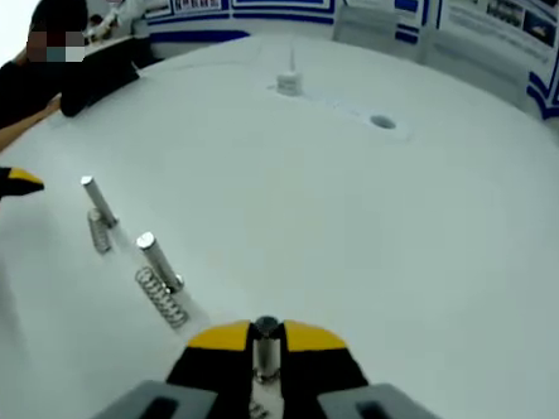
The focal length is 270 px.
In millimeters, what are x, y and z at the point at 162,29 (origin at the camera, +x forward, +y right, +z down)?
(3007, -1728, -2669)

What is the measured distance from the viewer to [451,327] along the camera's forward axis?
15.7cm

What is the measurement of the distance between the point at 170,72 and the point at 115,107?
0.211 m

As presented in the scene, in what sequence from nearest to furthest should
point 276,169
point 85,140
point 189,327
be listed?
1. point 189,327
2. point 276,169
3. point 85,140

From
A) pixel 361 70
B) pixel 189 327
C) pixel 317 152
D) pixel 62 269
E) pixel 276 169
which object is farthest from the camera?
pixel 361 70

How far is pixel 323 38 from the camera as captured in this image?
6.224 feet

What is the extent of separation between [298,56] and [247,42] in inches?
11.63

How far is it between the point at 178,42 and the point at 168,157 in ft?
12.229

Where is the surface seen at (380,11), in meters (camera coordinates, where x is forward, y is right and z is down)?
(1.323, 0.698, -1.307)

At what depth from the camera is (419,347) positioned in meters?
0.150

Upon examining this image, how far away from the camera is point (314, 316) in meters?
0.171

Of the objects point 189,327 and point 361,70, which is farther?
point 361,70

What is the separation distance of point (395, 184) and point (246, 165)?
164mm

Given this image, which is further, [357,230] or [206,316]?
[357,230]

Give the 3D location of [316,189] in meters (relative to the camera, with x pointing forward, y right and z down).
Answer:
(0.260, 0.036, -0.019)

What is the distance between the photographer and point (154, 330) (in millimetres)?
159

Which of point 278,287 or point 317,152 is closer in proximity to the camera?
point 278,287

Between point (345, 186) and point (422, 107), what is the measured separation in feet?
1.018

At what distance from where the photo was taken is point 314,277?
0.194 metres

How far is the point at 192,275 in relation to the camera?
0.192 meters

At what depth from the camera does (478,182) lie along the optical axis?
27.6cm

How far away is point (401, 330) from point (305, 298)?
2.93 inches

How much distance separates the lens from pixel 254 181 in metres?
0.269
